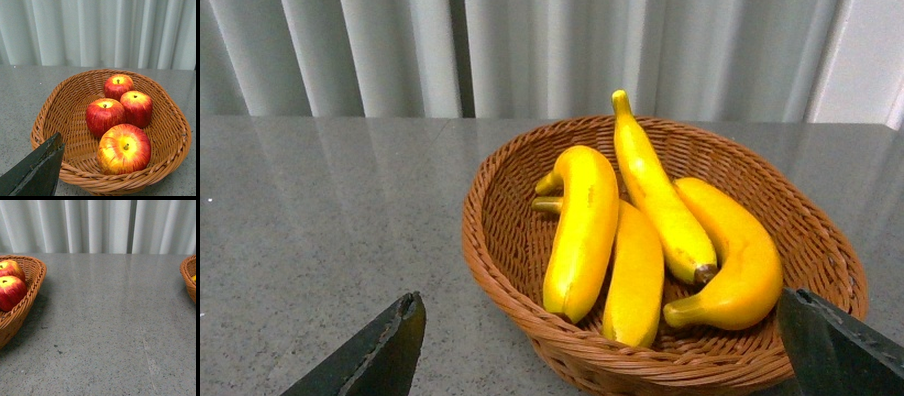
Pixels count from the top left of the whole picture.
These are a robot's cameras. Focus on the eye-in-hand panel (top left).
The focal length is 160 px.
Input: If the end effector travels 7.3 cm straight along where it's pointed, does it stop short of the basket at x=48, y=118?
Output: Yes.
Input: Left or right: which way must the jaws travel to line up with the basket at x=48, y=118?
Output: Left.
